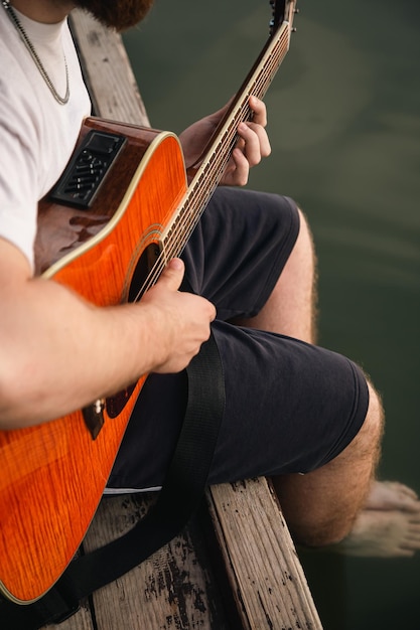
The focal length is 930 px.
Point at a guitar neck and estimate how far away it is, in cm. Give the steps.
Position in the image: (226, 141)
Edges: (165, 260), (292, 4)
Apparent size = sqrt((292 - 165)**2 + (260 - 4)**2) = 286 px
Real size ~ 42.9 cm
Depth = focal length * real size / apparent size = 930 * 42.9 / 286 = 139.5 cm
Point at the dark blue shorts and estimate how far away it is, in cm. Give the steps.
Position in the image: (257, 363)
Edges: (241, 478), (259, 192)
Apparent size = sqrt((259 - 241)**2 + (478 - 192)**2) = 287 px
Real size ~ 40.3 cm
Depth = focal length * real size / apparent size = 930 * 40.3 / 287 = 130.6 cm
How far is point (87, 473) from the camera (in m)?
1.130
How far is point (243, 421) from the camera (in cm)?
126.0
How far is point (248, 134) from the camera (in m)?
1.437
